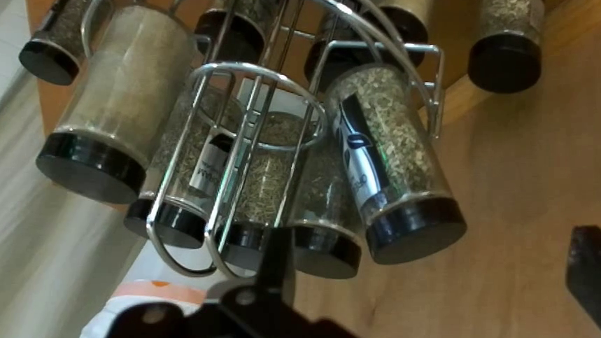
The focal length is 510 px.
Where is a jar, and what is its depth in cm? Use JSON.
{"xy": [411, 217], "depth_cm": 21.1}
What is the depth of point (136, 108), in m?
0.240
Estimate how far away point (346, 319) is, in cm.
46.9
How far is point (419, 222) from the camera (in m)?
0.210
